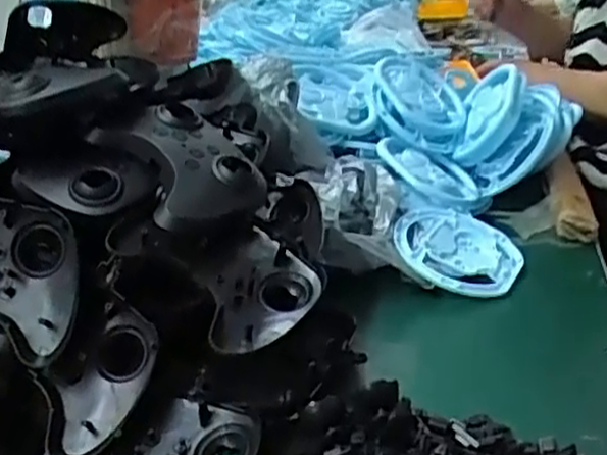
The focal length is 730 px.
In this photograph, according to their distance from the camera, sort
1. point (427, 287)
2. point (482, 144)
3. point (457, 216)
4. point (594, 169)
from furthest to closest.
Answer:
point (594, 169) > point (482, 144) > point (457, 216) > point (427, 287)

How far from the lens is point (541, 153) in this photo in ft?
2.40

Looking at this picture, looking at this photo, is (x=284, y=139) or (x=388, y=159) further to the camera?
(x=388, y=159)

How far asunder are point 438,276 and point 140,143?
0.25 m

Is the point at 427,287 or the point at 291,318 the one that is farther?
the point at 427,287

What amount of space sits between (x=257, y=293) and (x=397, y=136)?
33.7cm

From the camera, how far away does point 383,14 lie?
1386 mm

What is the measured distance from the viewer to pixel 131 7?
0.63 metres

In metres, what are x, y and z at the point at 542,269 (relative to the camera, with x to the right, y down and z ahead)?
(0.196, 0.035, 0.610)

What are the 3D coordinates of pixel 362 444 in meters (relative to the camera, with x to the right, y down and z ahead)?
(0.031, 0.115, 0.391)

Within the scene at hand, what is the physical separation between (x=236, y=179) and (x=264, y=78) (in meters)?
0.17

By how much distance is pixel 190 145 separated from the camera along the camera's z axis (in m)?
0.48

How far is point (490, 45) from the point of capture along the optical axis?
4.720 feet

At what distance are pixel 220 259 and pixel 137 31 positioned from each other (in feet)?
0.98

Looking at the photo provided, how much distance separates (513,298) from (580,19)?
30.60 inches

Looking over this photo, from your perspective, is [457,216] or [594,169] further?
[594,169]

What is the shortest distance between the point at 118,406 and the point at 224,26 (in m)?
1.04

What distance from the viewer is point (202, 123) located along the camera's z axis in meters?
0.50

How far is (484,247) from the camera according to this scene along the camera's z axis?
610mm

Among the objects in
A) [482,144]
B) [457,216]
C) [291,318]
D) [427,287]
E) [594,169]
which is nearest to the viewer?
[291,318]

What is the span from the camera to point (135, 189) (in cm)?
47.0

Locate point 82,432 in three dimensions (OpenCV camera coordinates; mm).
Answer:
(-123, 114, 400)

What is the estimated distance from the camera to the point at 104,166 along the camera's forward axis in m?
0.47
